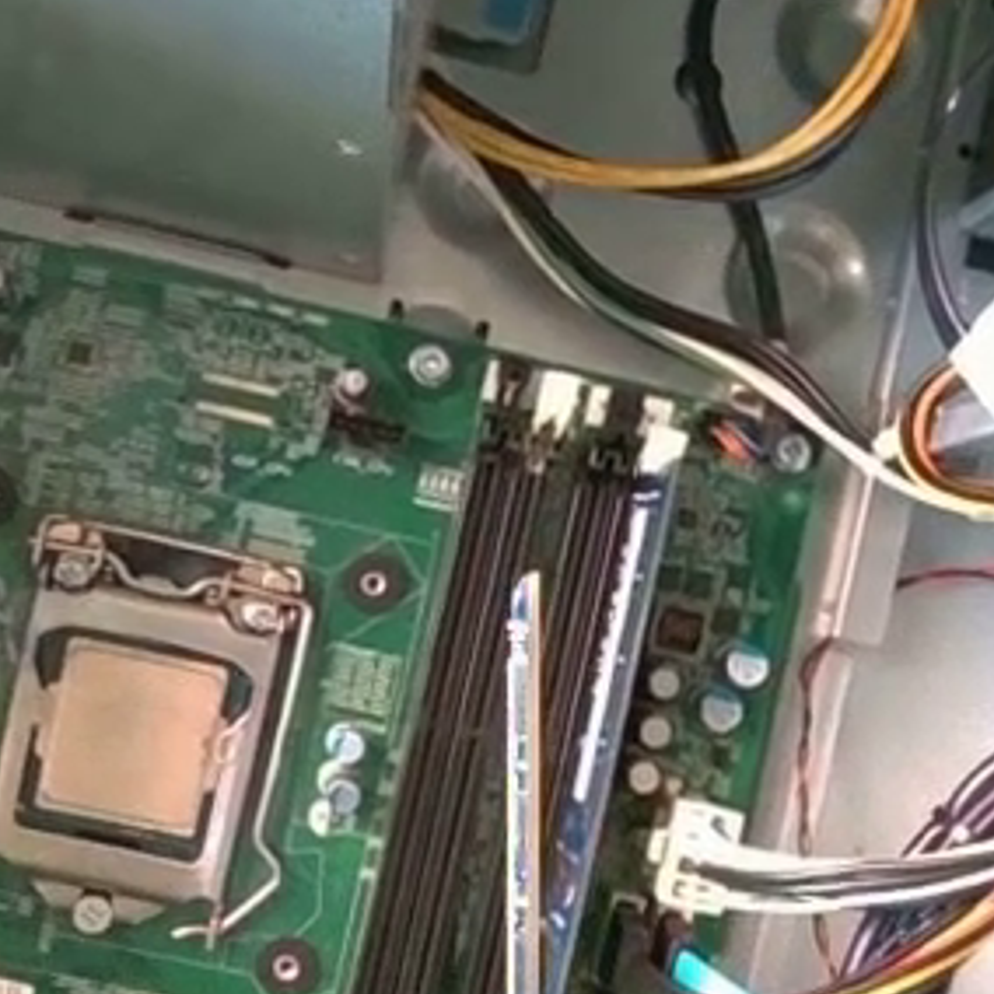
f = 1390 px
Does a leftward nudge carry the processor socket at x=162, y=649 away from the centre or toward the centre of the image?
Away from the centre

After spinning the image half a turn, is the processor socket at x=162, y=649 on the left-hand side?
No

